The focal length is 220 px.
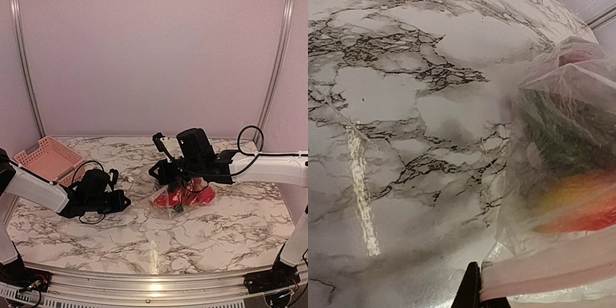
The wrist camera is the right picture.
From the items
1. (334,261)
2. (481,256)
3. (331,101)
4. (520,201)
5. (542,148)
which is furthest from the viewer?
(542,148)

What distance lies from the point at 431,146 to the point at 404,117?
1.04 inches

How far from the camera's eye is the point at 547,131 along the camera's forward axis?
0.194 m

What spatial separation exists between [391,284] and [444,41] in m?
0.187

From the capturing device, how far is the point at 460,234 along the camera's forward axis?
0.441ft

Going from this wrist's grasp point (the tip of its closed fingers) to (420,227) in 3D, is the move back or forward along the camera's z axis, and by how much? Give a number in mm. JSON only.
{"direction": "forward", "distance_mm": 31}

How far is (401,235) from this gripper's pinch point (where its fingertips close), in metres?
0.050

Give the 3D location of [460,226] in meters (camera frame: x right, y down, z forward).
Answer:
(-0.001, 0.047, 0.136)

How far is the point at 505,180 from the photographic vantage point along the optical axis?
16.6 centimetres

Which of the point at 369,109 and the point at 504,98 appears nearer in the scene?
the point at 369,109

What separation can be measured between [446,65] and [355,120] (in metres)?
0.087

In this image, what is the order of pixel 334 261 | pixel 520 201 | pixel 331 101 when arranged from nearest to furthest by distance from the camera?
pixel 334 261, pixel 331 101, pixel 520 201

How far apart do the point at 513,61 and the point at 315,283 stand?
25.5cm

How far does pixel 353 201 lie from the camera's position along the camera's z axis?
10.7cm

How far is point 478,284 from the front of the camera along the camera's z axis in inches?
2.89

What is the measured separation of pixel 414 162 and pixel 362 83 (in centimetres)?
6.2

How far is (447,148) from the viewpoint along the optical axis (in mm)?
147

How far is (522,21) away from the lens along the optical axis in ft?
0.870

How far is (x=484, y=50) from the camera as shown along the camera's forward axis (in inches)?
7.78

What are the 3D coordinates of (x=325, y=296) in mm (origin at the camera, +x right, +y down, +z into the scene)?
(-75, 74, 82)

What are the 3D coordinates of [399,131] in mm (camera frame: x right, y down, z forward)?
(-39, -14, 132)

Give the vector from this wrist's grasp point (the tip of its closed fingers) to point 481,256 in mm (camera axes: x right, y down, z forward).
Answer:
(4, 15, 46)

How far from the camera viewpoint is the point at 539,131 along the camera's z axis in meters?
0.195

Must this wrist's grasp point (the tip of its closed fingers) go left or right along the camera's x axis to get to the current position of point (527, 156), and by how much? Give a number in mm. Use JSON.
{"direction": "right", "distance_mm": 50}

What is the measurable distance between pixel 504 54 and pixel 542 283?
21.6 cm

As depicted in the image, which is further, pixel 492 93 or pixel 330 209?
pixel 492 93
